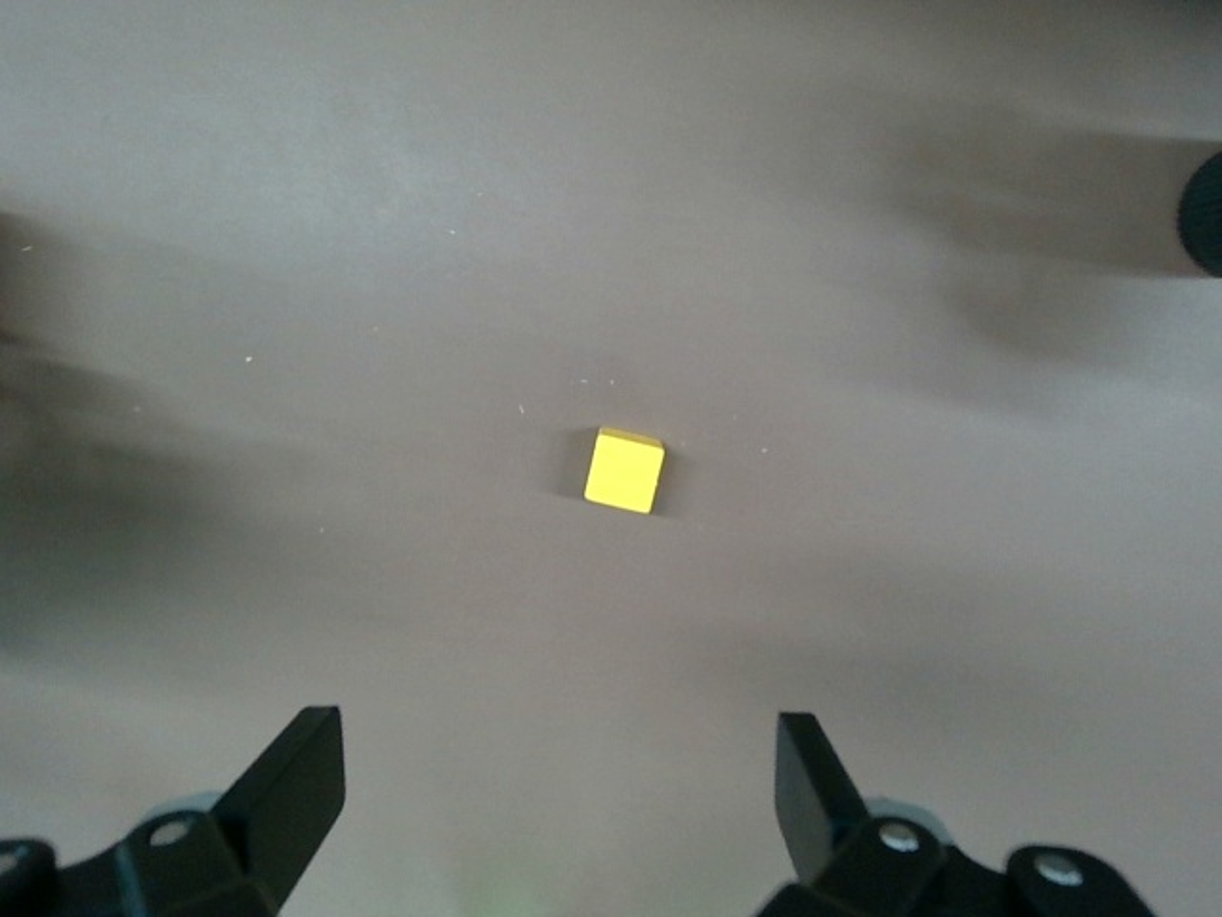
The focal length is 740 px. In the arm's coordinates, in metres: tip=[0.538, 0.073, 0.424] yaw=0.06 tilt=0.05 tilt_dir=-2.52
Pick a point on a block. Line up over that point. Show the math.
Block: at (625, 470)
Going straight down, the gripper lands at: (617, 467)
Offset right in the image ≈ 0.006 m
Offset up in the image ≈ -0.003 m
Image right, in the arm's axes = (cos(yaw), sin(yaw)) = (cos(0.06), sin(0.06)) = (0.998, 0.060)
Image up, in the arm's axes = (-sin(yaw), cos(yaw)) = (-0.060, 0.998)
Move = offset right × image right + offset up × image up = 0.006 × (0.998, 0.060) + (-0.003) × (-0.060, 0.998) = (0.006, -0.003) m
New position = tip + move = (0.538, 0.073) + (0.006, -0.003) = (0.544, 0.070) m
Distance to move = √(0.006² + (-0.003)²) = 0.007 m
Lined up before moving (within 0.02 m)? 0.007 < 0.02, so yes
